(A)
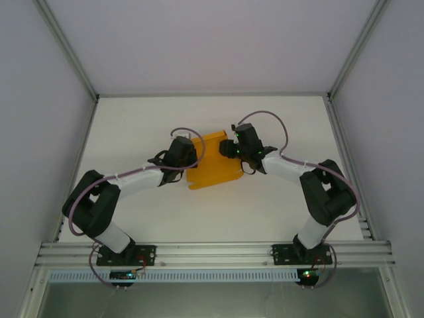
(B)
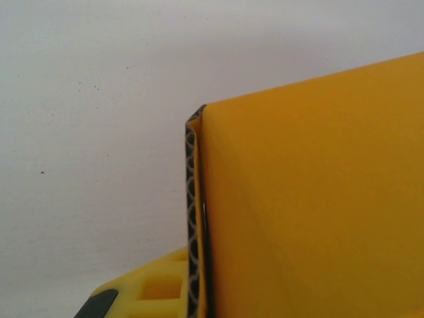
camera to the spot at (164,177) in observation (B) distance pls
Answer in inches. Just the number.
7.0
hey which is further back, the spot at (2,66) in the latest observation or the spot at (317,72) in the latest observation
spot at (317,72) in the latest observation
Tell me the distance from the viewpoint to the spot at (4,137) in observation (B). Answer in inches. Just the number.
6.3
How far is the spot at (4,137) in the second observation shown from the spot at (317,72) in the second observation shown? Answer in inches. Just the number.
9.4
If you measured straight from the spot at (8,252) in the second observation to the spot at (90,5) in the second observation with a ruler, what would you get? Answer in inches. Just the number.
7.0
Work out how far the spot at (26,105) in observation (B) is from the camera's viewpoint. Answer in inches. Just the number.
6.7
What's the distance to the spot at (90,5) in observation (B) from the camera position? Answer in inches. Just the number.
8.1
